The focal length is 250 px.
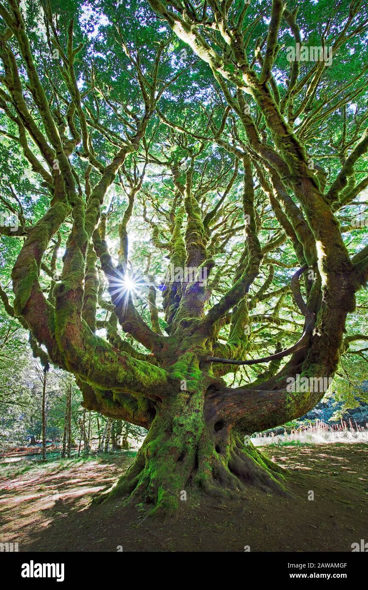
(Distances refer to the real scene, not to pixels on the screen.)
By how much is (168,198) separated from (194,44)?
673cm

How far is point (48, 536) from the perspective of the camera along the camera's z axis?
8.70 feet

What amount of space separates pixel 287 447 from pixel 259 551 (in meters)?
9.45

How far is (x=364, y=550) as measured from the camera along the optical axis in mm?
2285

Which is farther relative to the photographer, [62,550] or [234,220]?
[234,220]

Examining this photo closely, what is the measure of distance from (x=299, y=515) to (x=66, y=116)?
7.49 m

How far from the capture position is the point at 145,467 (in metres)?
3.52

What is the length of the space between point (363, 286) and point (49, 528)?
4.74 m

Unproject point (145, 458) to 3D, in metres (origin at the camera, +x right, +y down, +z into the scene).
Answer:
(-0.55, 2.36, 3.66)

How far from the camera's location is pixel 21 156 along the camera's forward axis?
7629 millimetres

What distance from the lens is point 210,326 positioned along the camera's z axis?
209 inches

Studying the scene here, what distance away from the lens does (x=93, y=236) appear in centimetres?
550

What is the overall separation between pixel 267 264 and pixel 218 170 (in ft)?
13.4

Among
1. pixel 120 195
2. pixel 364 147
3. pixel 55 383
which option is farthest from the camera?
pixel 55 383

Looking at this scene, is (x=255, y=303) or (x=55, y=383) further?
(x=55, y=383)

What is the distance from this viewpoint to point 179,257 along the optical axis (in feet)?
23.9

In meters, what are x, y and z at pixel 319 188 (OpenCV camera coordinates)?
(2.06, -1.61, 3.86)

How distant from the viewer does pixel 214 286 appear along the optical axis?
6566 millimetres

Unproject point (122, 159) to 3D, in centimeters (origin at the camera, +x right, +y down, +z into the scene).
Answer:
(-127, -282, 528)

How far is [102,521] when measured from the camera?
2834 mm

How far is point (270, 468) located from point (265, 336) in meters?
5.58
